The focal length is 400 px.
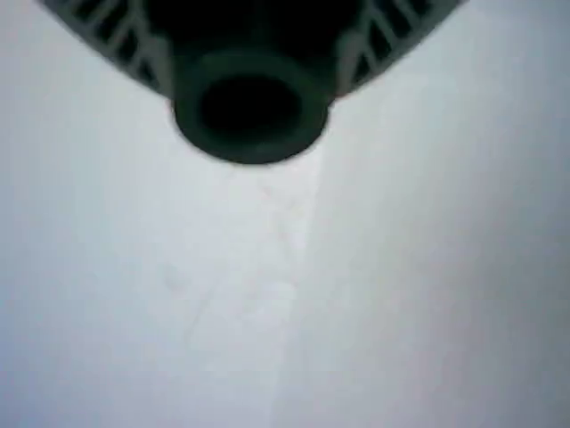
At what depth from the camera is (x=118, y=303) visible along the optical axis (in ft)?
0.86

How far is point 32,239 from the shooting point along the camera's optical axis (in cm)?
26.1

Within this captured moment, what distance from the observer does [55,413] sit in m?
0.24

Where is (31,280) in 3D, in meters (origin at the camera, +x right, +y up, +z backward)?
(-0.156, -0.046, -0.256)

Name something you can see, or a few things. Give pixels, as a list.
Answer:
- sleeve (250,111)

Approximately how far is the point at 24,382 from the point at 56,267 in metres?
0.07

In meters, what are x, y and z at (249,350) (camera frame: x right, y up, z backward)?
(-0.020, -0.094, -0.267)

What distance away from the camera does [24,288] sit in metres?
0.25

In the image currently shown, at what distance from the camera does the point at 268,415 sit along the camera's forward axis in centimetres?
26.0

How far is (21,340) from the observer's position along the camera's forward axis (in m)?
0.25

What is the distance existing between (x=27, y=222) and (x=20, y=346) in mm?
77

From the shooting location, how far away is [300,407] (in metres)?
0.26

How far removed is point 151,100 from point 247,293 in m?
0.15

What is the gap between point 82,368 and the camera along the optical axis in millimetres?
250

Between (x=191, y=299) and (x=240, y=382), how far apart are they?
6.2 centimetres
